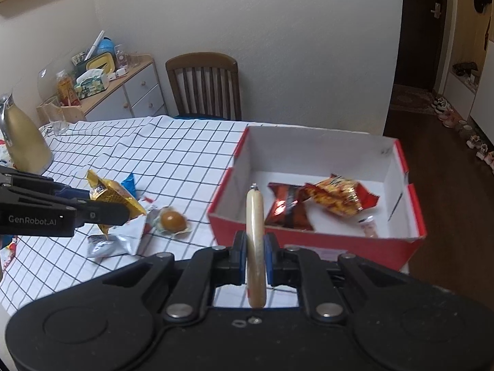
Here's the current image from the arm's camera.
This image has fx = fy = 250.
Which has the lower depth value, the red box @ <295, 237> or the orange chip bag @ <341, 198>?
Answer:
Pretty sure it's the red box.
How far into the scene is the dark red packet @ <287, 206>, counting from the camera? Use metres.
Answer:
Maybe 0.388 metres.
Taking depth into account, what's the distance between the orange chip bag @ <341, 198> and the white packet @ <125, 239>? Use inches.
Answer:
About 13.6 inches.
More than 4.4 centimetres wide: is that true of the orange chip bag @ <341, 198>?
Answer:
Yep
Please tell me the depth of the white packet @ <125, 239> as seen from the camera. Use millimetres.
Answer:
I'd say 361 millimetres.
